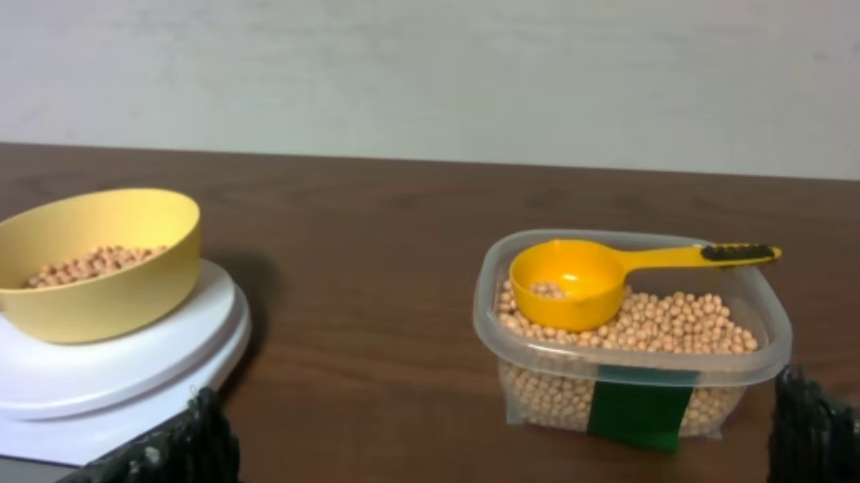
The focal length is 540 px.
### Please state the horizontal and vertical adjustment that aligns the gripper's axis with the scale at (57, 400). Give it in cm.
Left 21.4 centimeters; down 10.7 centimeters

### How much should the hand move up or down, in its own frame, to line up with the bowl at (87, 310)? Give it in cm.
Down 7.2 centimeters

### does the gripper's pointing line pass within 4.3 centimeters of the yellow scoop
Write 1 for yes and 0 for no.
0

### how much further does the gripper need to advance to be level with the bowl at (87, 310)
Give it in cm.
Around 16.4 centimeters

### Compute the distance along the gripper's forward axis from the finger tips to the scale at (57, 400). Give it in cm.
Around 13.6 centimeters

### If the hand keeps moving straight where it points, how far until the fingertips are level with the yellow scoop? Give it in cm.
Around 21.8 centimeters

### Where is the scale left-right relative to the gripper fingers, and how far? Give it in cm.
Left 21.4 centimeters

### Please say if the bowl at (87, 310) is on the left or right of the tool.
Left

